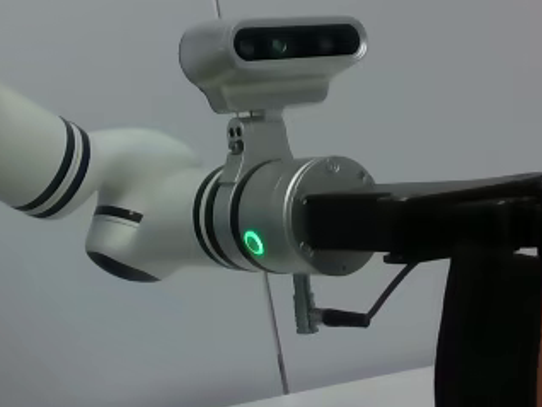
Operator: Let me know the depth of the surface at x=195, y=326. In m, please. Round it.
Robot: Somewhere near 0.90 m.
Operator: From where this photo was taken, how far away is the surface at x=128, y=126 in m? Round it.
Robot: The camera is 0.87 m from the surface at x=128, y=126.
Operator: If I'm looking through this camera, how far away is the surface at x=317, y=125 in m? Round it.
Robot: About 0.90 m from the camera.
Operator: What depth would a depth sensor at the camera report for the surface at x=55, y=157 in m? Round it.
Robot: Looks like 0.58 m.
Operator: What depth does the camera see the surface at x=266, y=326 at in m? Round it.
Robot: The depth is 0.91 m.
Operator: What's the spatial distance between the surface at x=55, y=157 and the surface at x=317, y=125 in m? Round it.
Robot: Approximately 0.36 m.
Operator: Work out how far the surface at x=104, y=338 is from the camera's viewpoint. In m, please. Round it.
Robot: It's 0.88 m away.
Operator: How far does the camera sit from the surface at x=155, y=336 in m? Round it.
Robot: 0.89 m from the camera.
